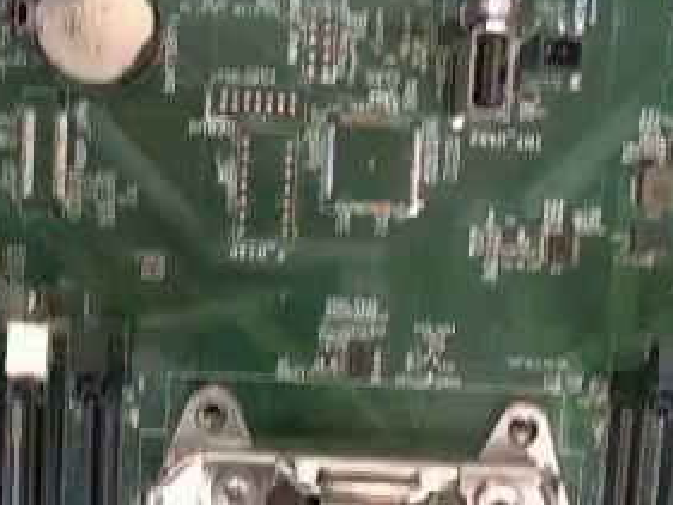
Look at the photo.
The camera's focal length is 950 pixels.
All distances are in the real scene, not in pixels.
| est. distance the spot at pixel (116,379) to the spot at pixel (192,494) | 1 inch. |
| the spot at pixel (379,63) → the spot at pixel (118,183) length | 2 inches. |
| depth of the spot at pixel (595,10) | 7 inches. |
